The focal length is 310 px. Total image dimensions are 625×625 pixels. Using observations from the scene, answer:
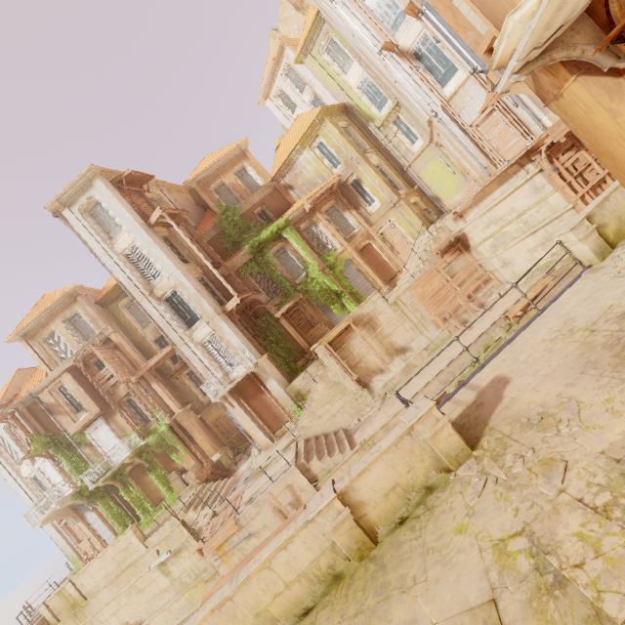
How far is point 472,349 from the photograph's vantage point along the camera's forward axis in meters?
14.6

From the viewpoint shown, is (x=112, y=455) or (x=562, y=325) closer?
(x=562, y=325)

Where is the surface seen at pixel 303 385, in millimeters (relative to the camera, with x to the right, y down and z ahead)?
(-582, 4562, 19594)

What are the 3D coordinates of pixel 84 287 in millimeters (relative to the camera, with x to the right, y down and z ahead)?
(-17649, -1927, 24188)

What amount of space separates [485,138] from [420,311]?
9603 mm

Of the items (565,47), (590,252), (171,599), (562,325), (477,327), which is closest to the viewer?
(565,47)

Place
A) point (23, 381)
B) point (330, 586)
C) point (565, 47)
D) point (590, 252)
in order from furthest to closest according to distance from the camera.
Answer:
point (23, 381), point (590, 252), point (330, 586), point (565, 47)

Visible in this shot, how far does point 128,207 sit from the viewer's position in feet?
66.3

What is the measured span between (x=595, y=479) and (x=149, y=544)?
21617 millimetres

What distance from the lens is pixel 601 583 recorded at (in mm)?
2967

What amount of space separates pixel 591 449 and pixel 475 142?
1737 centimetres

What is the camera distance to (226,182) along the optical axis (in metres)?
25.6

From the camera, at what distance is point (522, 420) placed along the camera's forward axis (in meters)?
5.37

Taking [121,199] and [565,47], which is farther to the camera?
[121,199]

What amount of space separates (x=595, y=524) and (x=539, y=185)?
15.5 m

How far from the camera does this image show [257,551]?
6355mm

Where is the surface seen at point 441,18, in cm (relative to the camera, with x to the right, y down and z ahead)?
(196, -447, 474)

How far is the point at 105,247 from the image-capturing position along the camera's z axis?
2000 centimetres

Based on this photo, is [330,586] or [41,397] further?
[41,397]

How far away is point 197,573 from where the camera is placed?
17062 millimetres

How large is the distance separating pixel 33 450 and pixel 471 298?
101ft

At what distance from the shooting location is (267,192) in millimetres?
25656

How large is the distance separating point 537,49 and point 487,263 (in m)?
16.1
